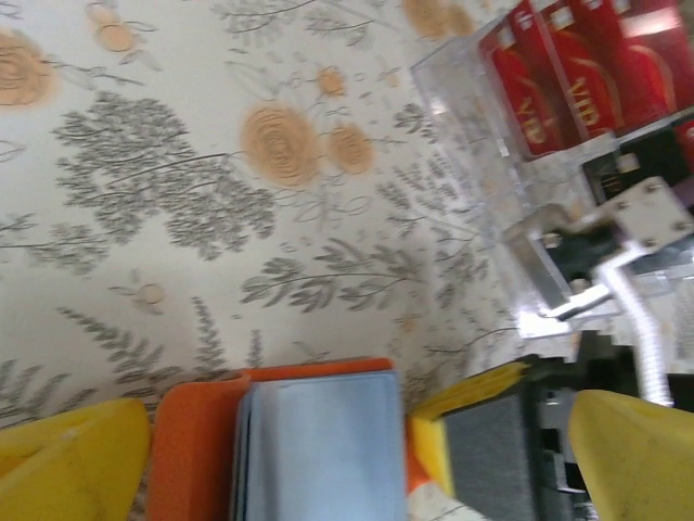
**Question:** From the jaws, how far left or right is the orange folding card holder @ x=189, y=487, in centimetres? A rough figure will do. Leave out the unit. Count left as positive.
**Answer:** 5

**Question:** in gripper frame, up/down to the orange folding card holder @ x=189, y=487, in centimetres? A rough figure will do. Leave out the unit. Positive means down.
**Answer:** 5

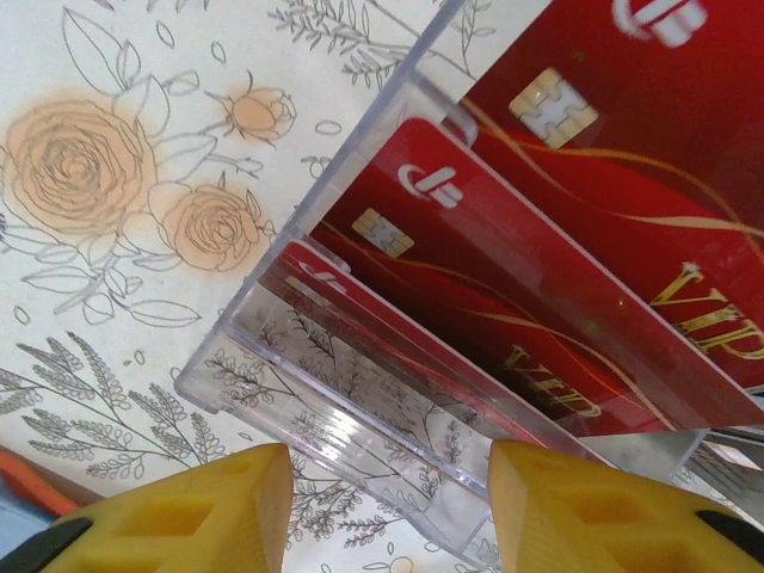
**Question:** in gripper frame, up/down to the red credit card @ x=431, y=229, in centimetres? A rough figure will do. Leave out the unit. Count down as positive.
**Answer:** -5

